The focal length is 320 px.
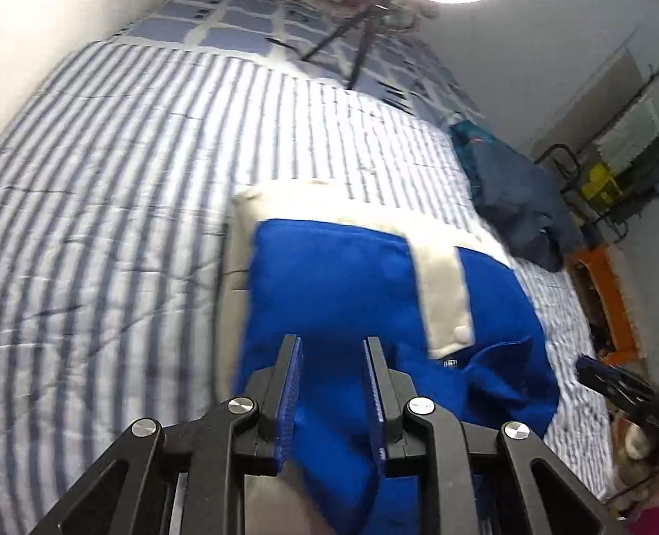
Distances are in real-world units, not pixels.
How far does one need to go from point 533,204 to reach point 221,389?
21.90 inches

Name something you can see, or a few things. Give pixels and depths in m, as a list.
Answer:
- striped bed (70, 248): 0.186 m

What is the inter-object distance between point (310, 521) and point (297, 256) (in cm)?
16.9

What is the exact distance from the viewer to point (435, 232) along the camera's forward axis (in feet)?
0.969

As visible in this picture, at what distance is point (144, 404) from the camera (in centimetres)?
16.8

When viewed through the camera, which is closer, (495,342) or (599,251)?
(495,342)

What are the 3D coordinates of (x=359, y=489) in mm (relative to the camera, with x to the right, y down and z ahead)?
(18, 128, 150)

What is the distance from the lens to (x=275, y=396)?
0.263 ft

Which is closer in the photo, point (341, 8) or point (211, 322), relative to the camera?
point (211, 322)

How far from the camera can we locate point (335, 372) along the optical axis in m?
0.190

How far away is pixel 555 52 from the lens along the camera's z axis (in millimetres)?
1272

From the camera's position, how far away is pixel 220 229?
0.260 meters

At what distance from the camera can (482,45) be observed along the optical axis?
133.8 centimetres

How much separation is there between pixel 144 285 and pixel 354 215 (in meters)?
0.174

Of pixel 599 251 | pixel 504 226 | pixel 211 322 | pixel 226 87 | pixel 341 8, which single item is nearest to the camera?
pixel 211 322

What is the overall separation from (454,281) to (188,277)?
0.228 metres

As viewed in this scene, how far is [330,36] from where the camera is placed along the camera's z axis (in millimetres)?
478

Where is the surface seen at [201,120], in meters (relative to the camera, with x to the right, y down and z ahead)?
(-0.145, -0.169, 0.315)
